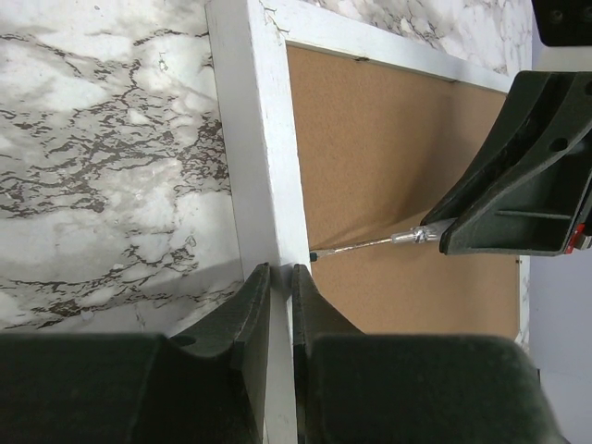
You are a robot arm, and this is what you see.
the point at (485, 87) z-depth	339 mm
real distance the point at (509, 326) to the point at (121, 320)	480 mm
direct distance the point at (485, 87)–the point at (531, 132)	153 mm
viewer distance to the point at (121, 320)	124 mm
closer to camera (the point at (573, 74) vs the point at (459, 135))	the point at (573, 74)
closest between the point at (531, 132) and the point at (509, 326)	the point at (531, 132)
